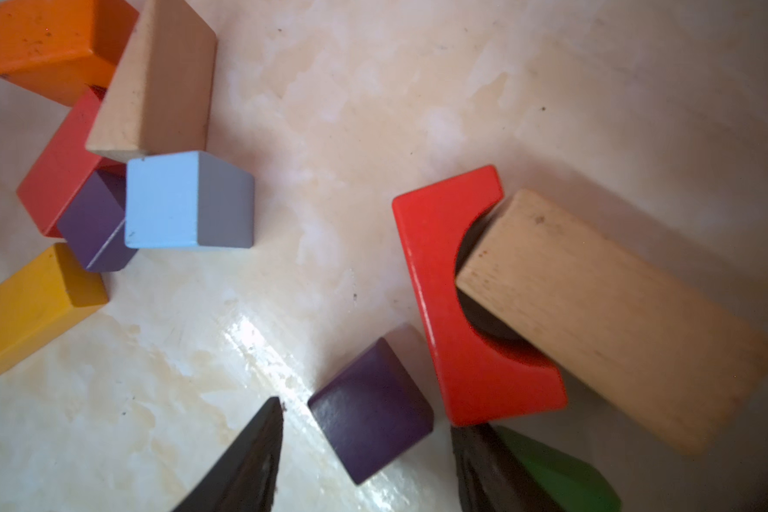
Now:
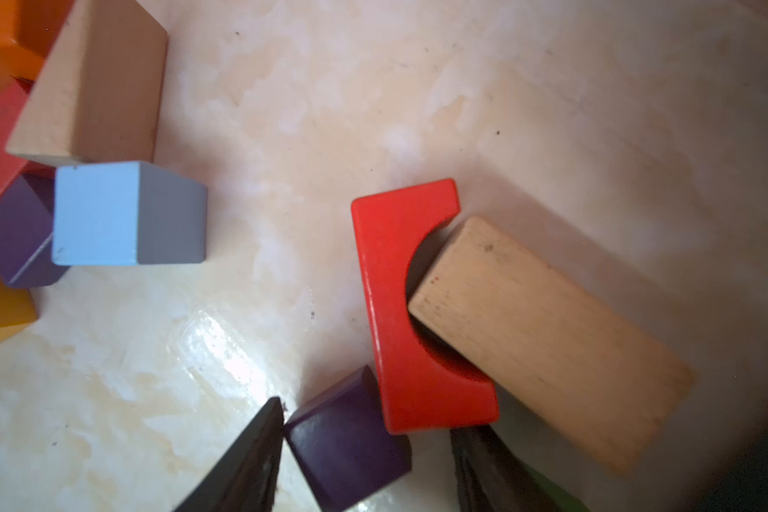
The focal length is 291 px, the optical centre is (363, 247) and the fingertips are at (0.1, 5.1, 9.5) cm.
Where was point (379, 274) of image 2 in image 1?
[425, 266]
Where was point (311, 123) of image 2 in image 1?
[351, 111]
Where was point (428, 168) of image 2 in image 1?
[469, 148]
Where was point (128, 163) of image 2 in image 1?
[188, 153]
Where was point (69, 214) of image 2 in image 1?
[138, 201]
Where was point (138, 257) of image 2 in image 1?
[198, 239]
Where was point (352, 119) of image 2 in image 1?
[391, 104]
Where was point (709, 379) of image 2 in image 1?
out of view
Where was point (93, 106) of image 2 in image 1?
[157, 104]
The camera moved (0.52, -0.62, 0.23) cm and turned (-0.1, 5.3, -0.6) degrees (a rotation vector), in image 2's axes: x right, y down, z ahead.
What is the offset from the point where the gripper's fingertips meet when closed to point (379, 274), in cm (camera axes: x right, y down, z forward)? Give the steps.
Match in image 1: (425, 266)
Lens distortion: small, but non-square pixels can throw off triangulation
Depth ≈ 7.6 cm
Right of the camera = (x − centre x) × depth / focal length = (379 − 363) × 7.6 / 291 = 0.4 cm
Down from the camera = (y − centre y) × depth / focal length = (274 − 247) × 7.6 / 291 = 0.7 cm
Offset = (right, down, depth) − fingertips = (0.4, 0.7, 7.6) − (0.1, 5.1, 9.5) = (0.3, -4.4, -1.9) cm
If I closed now, would that point be between the fingertips? no
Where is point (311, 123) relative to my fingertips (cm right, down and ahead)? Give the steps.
Match in image 1: (351, 111)
Lens distortion: small
With the camera's turn undone = (351, 111) rotated by (0.1, -5.3, 0.6) degrees = (325, 109)
Disparity in x = 325 − 311 = 14 px
Pixels from centre = 325 − 363 = -38 px
Depth = (focal length × move right − pixels from centre × move ahead) / disparity = (291 × 0.52 − (-38) × 0.23) / 14 = (151.32 − (-8.74)) / 14 = 160.06 / 14 = 11.4 cm
Right of the camera ≈ -2.0 cm
Down from the camera ≈ -4.5 cm
Offset = (right, down, depth) − fingertips = (-2.0, -4.5, 11.4) − (0.1, 5.1, 9.5) = (-2.1, -9.6, 1.9) cm
If I closed now, would that point be between the fingertips? no
